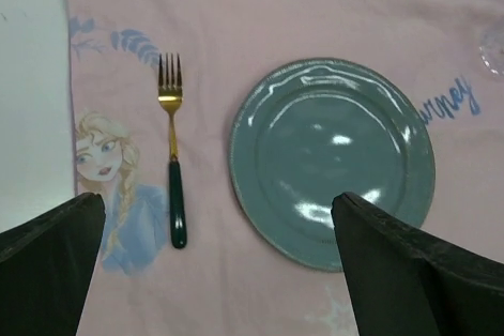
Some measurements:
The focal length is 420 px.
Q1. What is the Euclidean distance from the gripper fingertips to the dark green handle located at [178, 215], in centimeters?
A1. 25.5

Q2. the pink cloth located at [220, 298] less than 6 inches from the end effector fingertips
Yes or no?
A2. No.

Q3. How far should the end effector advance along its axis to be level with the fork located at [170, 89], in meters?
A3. 0.236

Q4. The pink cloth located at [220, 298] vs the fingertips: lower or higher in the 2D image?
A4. Lower.

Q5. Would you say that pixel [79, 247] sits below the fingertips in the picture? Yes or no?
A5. Yes.

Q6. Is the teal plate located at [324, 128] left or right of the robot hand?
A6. right

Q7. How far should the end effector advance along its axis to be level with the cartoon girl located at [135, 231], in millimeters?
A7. 107

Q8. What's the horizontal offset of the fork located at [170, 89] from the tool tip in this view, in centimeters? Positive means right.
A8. -5.8

